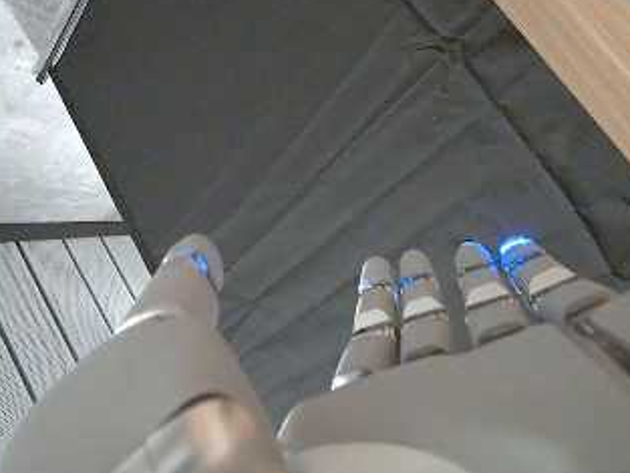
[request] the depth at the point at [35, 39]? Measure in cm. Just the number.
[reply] 115.1
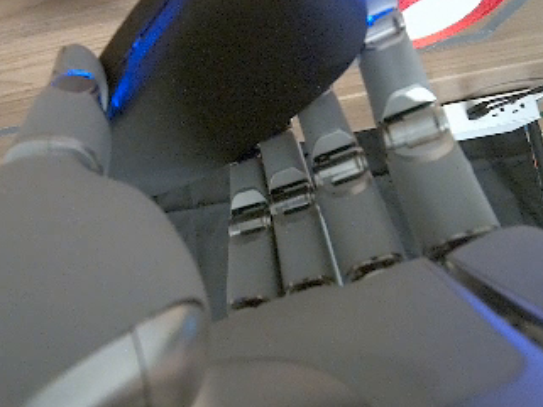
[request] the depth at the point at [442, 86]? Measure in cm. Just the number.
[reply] 59.5
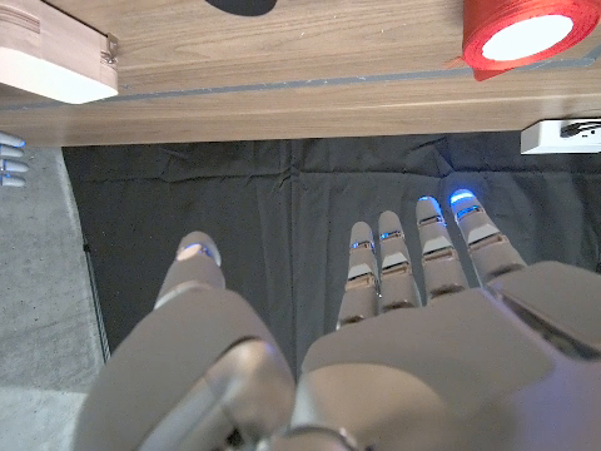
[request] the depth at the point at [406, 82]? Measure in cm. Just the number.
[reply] 40.0
